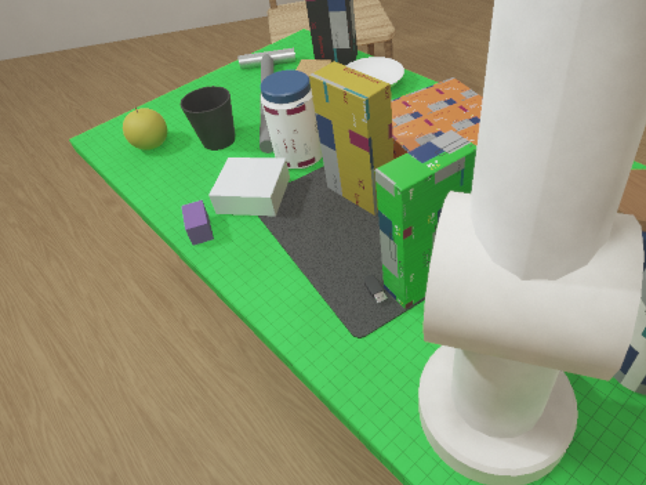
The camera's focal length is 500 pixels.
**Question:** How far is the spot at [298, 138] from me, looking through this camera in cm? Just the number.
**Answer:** 71.9

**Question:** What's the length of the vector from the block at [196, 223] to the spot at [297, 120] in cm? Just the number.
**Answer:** 19.5

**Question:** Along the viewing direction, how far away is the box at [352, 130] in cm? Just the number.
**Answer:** 59.4

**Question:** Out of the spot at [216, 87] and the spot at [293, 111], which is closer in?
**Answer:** spot at [293, 111]

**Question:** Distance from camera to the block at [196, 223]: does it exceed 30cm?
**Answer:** Yes

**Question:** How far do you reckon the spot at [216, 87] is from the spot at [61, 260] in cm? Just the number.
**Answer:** 131.3

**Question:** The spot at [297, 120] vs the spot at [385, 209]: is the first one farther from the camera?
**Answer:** Yes

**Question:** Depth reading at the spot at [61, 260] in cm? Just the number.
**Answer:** 184.3

